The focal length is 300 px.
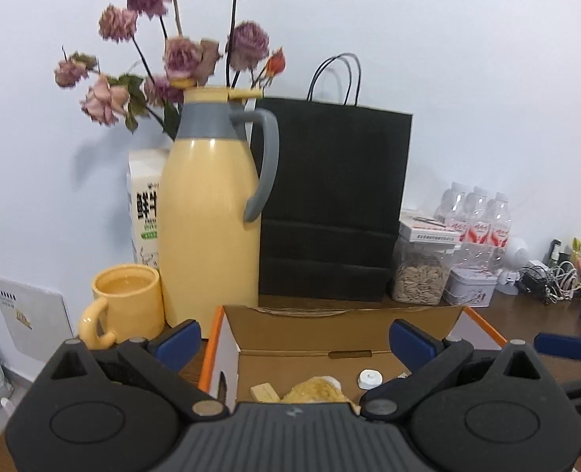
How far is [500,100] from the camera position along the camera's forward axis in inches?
19.79

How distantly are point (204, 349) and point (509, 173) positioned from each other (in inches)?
28.54

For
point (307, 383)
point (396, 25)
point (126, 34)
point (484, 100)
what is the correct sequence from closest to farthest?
point (307, 383) < point (126, 34) < point (396, 25) < point (484, 100)

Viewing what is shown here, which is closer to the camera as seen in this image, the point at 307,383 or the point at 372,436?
the point at 372,436

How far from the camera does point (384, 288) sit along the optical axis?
1.636 feet

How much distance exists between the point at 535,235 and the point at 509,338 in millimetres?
393

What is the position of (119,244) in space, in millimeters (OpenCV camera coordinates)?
(-400, 17, 610)

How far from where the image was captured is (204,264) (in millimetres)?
338

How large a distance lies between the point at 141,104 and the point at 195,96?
0.142 meters

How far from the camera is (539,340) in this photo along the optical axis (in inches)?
6.64

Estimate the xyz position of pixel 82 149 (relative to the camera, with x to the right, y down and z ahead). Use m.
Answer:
(-0.485, -0.207, 0.547)

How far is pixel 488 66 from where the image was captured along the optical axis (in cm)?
48.0

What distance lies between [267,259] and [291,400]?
29.4 centimetres

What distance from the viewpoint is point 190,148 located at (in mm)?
317

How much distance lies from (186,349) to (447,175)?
61.1 centimetres

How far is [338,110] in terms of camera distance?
43.4 cm

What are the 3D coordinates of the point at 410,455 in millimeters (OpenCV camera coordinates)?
(22, 41, 41)

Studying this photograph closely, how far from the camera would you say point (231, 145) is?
12.82 inches

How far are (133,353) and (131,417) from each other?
0.117 feet

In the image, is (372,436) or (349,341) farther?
(349,341)

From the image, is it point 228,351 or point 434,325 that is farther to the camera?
point 434,325

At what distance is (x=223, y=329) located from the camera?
298 mm

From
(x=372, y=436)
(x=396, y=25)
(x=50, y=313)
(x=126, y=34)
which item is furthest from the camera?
(x=50, y=313)
